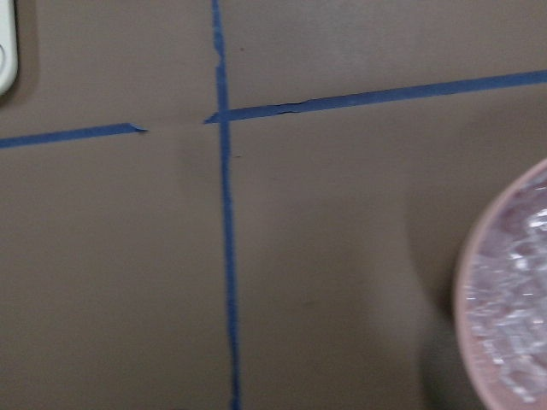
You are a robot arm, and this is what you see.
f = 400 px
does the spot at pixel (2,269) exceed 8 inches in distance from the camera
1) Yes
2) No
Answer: 1) Yes
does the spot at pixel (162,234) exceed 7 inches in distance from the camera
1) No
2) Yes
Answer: 2) Yes
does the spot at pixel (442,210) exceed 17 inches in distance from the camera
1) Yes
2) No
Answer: 2) No
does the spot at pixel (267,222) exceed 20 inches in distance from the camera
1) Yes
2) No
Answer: 2) No
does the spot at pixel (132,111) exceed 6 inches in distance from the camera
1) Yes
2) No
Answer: 1) Yes
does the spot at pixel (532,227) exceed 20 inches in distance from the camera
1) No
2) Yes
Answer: 1) No
